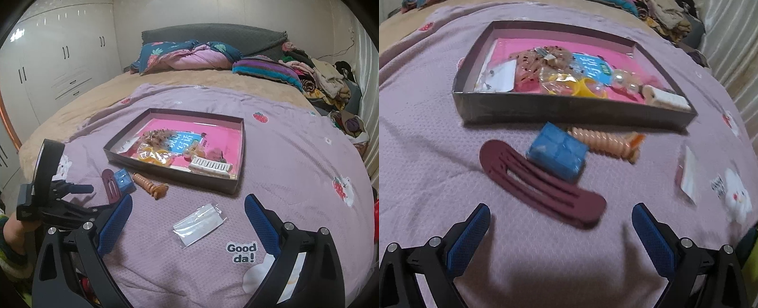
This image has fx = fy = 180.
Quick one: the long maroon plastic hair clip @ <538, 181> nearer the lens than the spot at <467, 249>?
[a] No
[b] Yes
a

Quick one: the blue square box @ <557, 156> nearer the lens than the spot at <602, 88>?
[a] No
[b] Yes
b

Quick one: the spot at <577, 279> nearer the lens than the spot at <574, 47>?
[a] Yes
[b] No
a

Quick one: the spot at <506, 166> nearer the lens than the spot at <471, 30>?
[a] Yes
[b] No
a

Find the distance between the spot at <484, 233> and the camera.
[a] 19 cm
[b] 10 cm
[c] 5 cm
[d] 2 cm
b

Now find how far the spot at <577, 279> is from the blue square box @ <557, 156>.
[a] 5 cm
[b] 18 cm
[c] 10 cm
c

